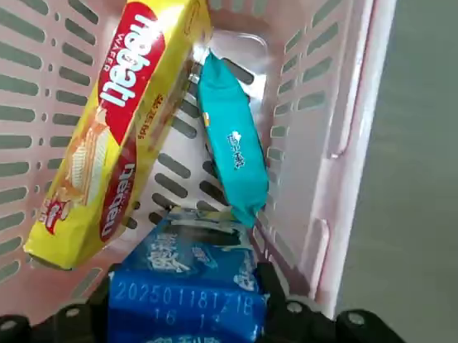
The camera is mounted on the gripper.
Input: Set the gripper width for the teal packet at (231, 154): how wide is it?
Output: 3.7 cm.
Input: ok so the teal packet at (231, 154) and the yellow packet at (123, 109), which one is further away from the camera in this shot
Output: The teal packet.
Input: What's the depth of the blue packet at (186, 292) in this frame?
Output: 11.5 cm.
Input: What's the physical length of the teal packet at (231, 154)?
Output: 13.1 cm.
